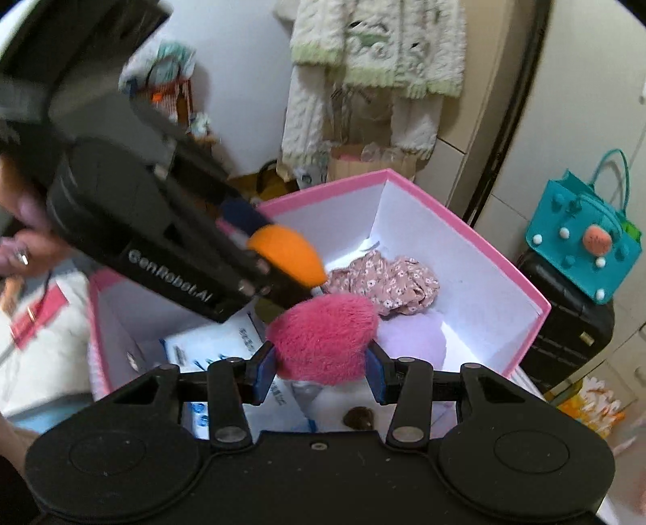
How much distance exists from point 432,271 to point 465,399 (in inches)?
9.00

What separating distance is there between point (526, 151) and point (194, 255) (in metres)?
0.93

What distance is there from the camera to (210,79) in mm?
1000

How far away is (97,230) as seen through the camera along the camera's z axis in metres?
0.07

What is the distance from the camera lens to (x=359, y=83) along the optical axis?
67.5 centimetres

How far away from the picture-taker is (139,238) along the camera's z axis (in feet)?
0.26

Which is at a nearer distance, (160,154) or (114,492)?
(114,492)

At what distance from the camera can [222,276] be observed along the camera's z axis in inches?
4.02

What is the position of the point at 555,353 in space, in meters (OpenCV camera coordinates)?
(0.657, 0.202, 0.621)

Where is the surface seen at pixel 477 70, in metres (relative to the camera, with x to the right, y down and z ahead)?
(0.530, -0.698, 0.713)

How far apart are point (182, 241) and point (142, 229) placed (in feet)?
0.06

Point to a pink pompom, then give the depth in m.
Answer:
(323, 337), 0.132 m

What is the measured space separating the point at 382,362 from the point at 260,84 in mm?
1397

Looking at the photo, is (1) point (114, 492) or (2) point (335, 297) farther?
(2) point (335, 297)

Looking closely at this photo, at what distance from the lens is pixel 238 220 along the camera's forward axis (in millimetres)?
182

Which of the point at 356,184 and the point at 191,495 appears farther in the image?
the point at 356,184

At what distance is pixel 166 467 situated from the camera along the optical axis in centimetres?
4.2

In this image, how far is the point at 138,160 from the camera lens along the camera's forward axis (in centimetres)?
9.9
